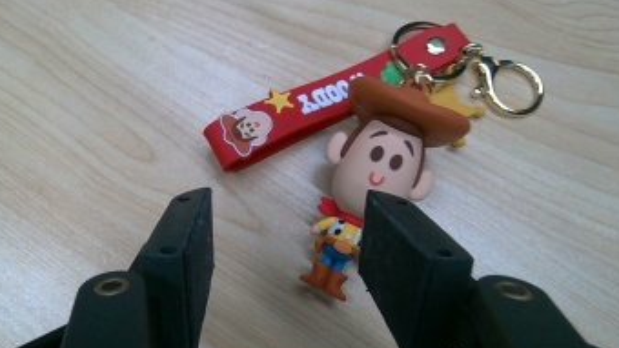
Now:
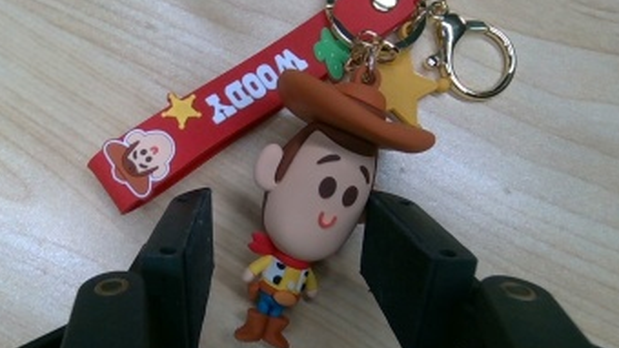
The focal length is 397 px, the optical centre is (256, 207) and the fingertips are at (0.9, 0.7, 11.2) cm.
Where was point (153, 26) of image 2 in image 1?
[256, 44]
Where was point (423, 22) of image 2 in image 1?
[464, 65]
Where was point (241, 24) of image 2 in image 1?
[325, 47]
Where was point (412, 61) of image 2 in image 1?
[458, 92]
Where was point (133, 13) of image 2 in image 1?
[238, 35]
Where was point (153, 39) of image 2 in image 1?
[253, 52]
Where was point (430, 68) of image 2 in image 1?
[476, 96]
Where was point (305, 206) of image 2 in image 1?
[361, 170]
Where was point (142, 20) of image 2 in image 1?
[245, 40]
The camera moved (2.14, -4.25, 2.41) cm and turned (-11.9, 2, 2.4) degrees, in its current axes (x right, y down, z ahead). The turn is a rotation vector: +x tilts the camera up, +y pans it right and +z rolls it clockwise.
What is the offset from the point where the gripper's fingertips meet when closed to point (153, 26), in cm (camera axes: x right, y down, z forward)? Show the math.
Match in image 1: (256, 44)
Lens distortion: small
Without the rotation = (256, 44) rotated by (11.9, -2, -2.4) degrees = (232, -63)
Shift in y = -63 - 26 = -89 px
Pixels from centre = -63 - 207 = -270 px
Depth = (focal length × move down - pixels from centre × move ahead) / shift = (397 × (-4.25) - (-270) × 2.41) / (-89) = (-1687.25 - (-650.7)) / (-89) = -1036.55 / (-89) = 11.6 cm
Right of the camera = (x - centre x) × depth / focal length = (153 - 256) × 11.6 / 397 = -3.0 cm
Down from the camera = (y - centre y) × depth / focal length = (26 - 207) × 11.6 / 397 = -5.3 cm
Offset = (right, down, depth) - fingertips = (-3.0, -5.3, 11.6) - (0.9, 0.7, 11.2) = (-3.9, -6.0, 0.4) cm
Is that point where the fingertips would close? no
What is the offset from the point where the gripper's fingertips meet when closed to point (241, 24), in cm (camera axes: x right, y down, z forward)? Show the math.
Match in image 1: (325, 47)
Lens distortion: small
Without the rotation = (325, 47) rotated by (11.9, -2, -2.4) degrees = (309, -61)
Shift in y = -61 - 24 = -85 px
Pixels from centre = -61 - 207 = -268 px
Depth = (focal length × move down - pixels from centre × move ahead) / shift = (397 × (-4.25) - (-268) × 2.41) / (-85) = (-1687.25 - (-645.88)) / (-85) = -1041.37 / (-85) = 12.3 cm
Right of the camera = (x - centre x) × depth / focal length = (241 - 256) × 12.3 / 397 = -0.5 cm
Down from the camera = (y - centre y) × depth / focal length = (24 - 207) × 12.3 / 397 = -5.7 cm
Offset = (right, down, depth) - fingertips = (-0.5, -5.7, 12.3) - (0.9, 0.7, 11.2) = (-1.4, -6.4, 1.1) cm
Is that point where the fingertips would close? no
